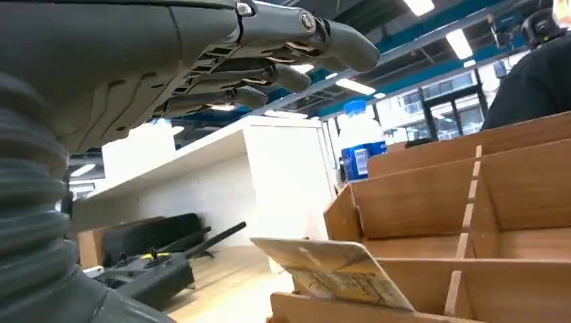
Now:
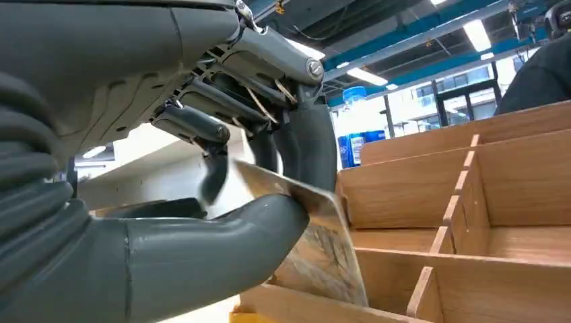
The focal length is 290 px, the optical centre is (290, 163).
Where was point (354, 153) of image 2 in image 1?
[358, 164]
